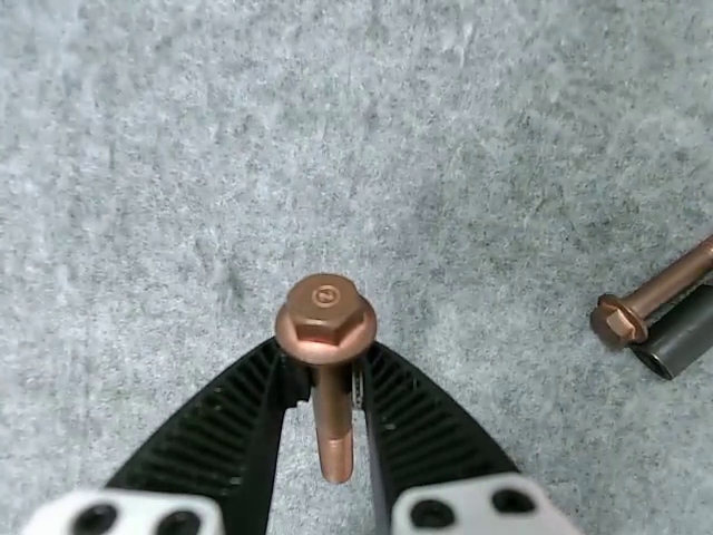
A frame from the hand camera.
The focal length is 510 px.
What is the true 3D distance from the spot at x=363, y=278 to the copper hex-flanged bolt at x=326, y=324?
Answer:
7.7 centimetres.
What is the true 3D distance from the spot at x=192, y=299 to the spot at x=343, y=126?
Answer:
8.3 centimetres.
What is the true 3D distance from the spot at x=612, y=175 to the spot at x=163, y=502?
Answer:
17.4 centimetres.
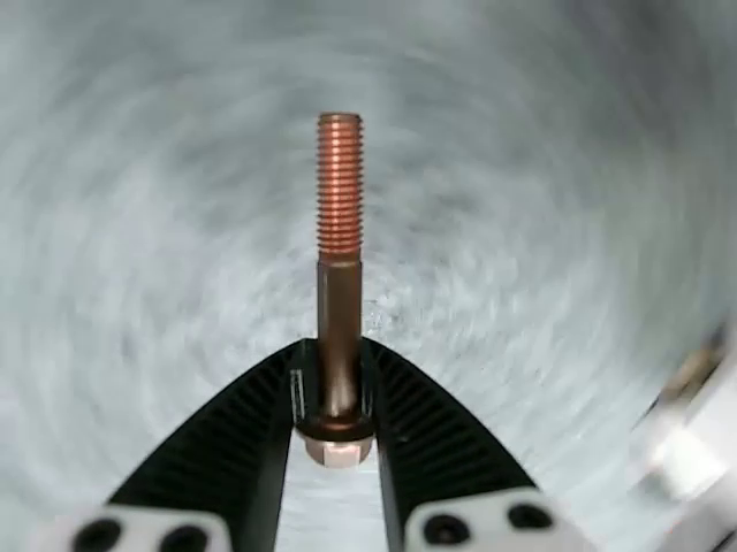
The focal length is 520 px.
What is the true 3D distance from the copper bolt at x=340, y=196 to the spot at x=441, y=147?
Answer:
5.6 centimetres.
What is the true 3D distance from the spot at x=100, y=183 to the spot at x=325, y=493?
Answer:
14.4 centimetres.
What is the true 3D distance from the spot at x=404, y=415 to the spot at x=477, y=475?
Answer:
2.0 centimetres.
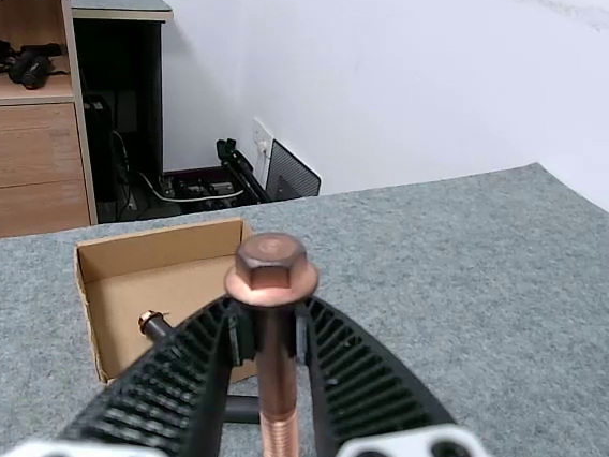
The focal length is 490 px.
What is the true 3D distance from the spot at x=21, y=27 to the copper bolt at x=270, y=270?
Answer:
140.5 centimetres.
What is the true 3D distance from the spot at x=138, y=20 to the spot at x=57, y=104?
Answer:
50.8 centimetres.
What is the true 3D distance from the spot at x=24, y=178 to the spot at x=421, y=139?
Answer:
95.2 centimetres.
